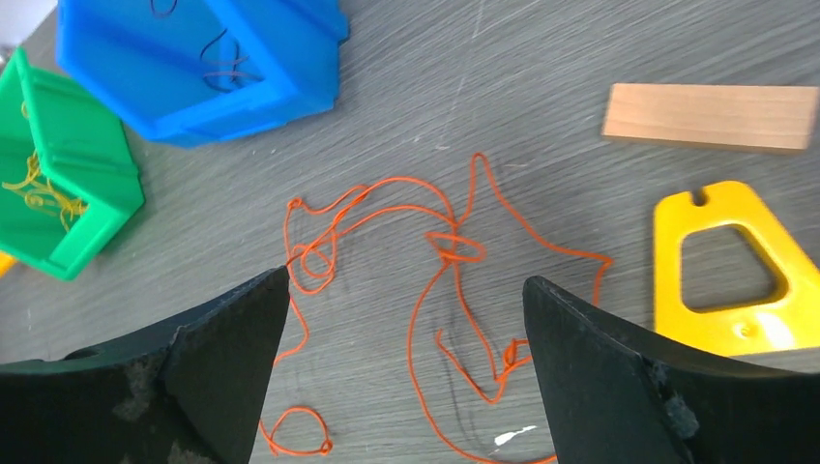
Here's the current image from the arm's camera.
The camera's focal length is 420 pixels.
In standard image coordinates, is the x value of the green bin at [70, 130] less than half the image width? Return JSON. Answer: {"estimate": "yes"}
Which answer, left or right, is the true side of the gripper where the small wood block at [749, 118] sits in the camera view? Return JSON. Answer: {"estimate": "right"}
